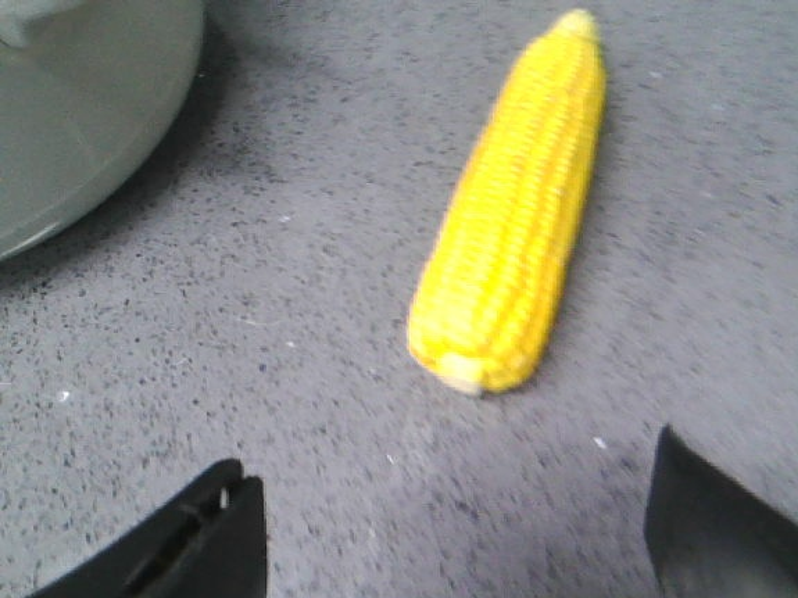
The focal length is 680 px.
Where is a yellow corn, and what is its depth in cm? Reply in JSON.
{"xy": [486, 301], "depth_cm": 23.6}
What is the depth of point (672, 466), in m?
0.104
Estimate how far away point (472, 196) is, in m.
0.259
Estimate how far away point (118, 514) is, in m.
0.256
